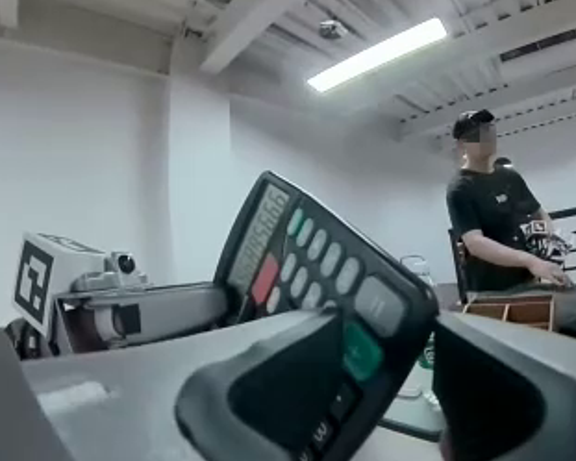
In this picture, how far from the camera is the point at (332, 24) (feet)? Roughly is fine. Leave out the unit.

5

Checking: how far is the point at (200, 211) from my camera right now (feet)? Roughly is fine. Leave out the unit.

7

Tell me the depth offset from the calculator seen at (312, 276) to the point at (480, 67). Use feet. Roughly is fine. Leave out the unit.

8

